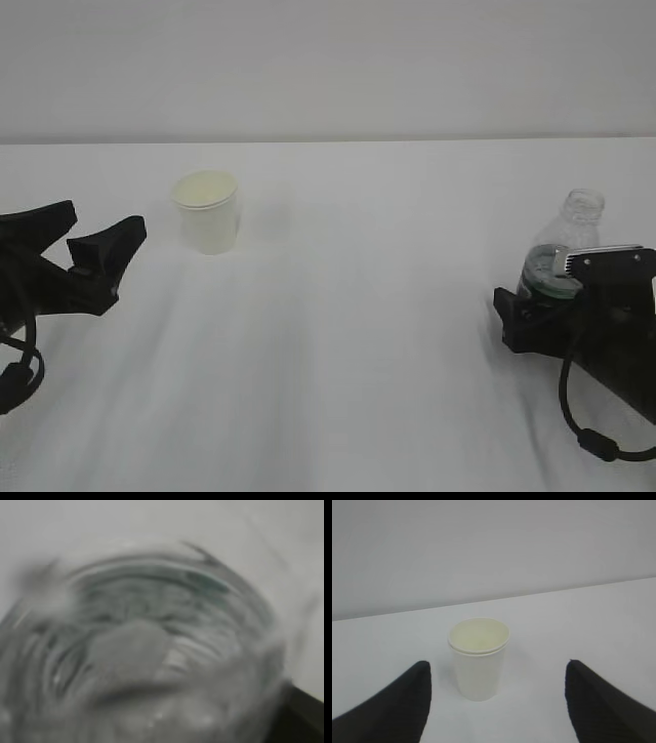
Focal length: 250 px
distance from camera to the point at (364, 529): 43.1 cm
the small white paper cup @ (479, 657) to the point at (573, 635) dist: 23.2 cm
sensor-to-point at (573, 635) distance: 43.9 cm
camera proximity the point at (398, 521) vs the small white paper cup @ (479, 657): the small white paper cup @ (479, 657)
further back: the point at (370, 515) or the point at (453, 647): the point at (370, 515)
the point at (518, 640) z distance from camera: 42.5 cm
point-to-point distance the point at (398, 521)–the point at (414, 660): 24.4 cm
Euclidean the point at (453, 647)–the point at (370, 515): 29.8 cm
